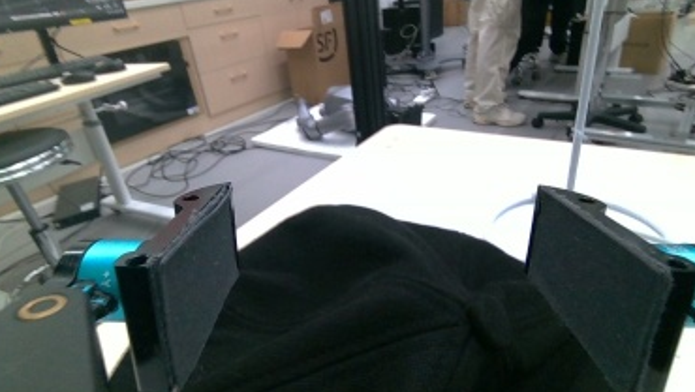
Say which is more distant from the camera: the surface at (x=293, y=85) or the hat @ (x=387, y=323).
the surface at (x=293, y=85)
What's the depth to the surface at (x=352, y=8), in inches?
54.7 inches
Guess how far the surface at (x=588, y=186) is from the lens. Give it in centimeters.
39.0 centimeters
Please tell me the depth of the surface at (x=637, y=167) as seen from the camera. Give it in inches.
16.4 inches
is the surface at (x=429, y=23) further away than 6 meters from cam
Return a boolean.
false
